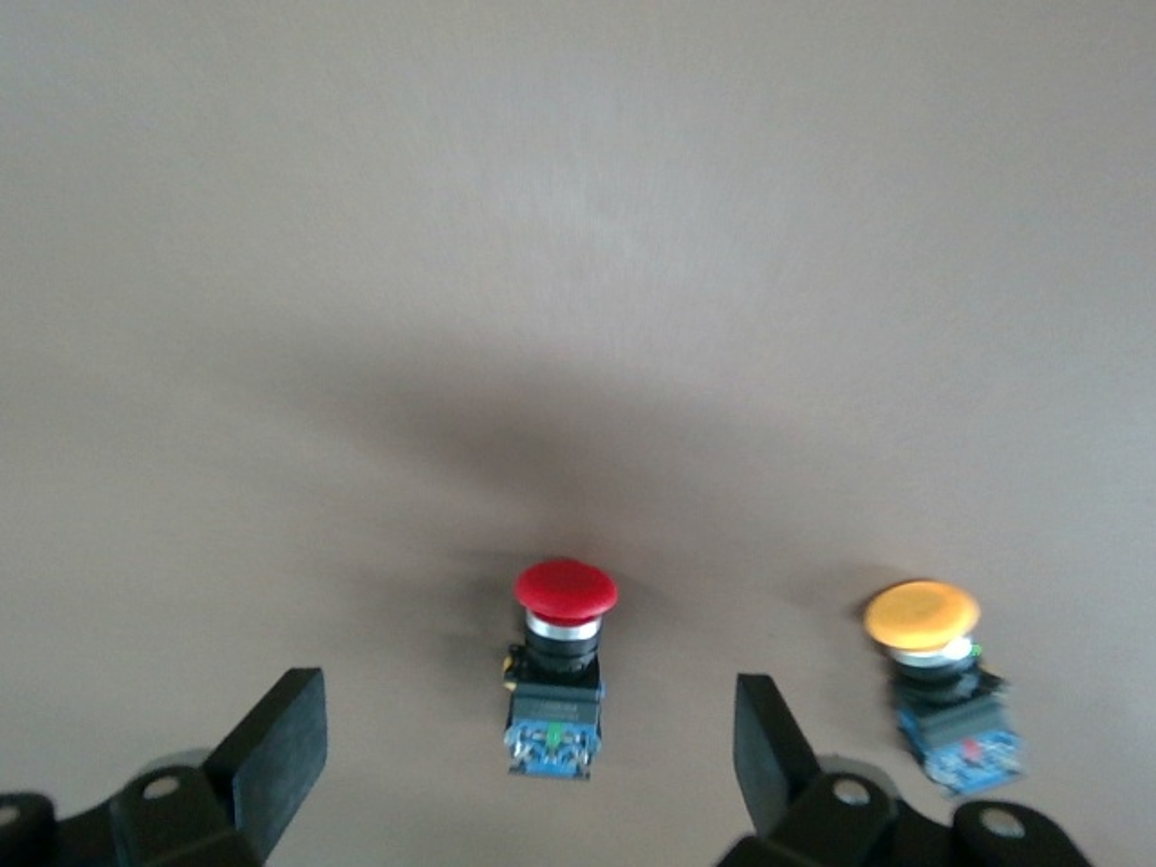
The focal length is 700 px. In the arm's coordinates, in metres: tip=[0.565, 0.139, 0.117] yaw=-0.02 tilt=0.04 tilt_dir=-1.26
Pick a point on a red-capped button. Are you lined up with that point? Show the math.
Red-capped button: at (564, 587)
Where the gripper would land: (548, 542)
Offset right in the image ~ 0.006 m
Offset up in the image ~ -0.013 m
Image right, in the arm's axes = (cos(yaw), sin(yaw)) = (cos(-0.02), sin(-0.02)) = (1.000, -0.020)
Image up, in the arm's axes = (-sin(yaw), cos(yaw)) = (0.020, 1.000)
Move = offset right * image right + offset up * image up = 0.006 * (1.000, -0.020) + (-0.013) * (0.020, 1.000) = (0.006, -0.013) m
New position = tip + move = (0.565, 0.139) + (0.006, -0.013) = (0.571, 0.126) m
Length of the move = sqrt(0.006**2 + (-0.013)**2) = 0.014 m
Lined up (within 0.02 m)? 0.014 < 0.02, so yes
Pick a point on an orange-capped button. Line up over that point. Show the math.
Orange-capped button: at (922, 618)
Where the gripper would land: (548, 542)
Offset right in the image ~ 0.142 m
Offset up in the image ~ -0.027 m
Image right, in the arm's axes = (cos(yaw), sin(yaw)) = (cos(-0.02), sin(-0.02)) = (1.000, -0.020)
Image up, in the arm's axes = (-sin(yaw), cos(yaw)) = (0.020, 1.000)
Move = offset right * image right + offset up * image up = 0.142 * (1.000, -0.020) + (-0.027) * (0.020, 1.000) = (0.141, -0.030) m
New position = tip + move = (0.565, 0.139) + (0.141, -0.030) = (0.706, 0.109) m
Length of the move = sqrt(0.141**2 + (-0.030)**2) = 0.144 m
Lined up before moving (within 0.02 m)? 0.144 >= 0.02, so no
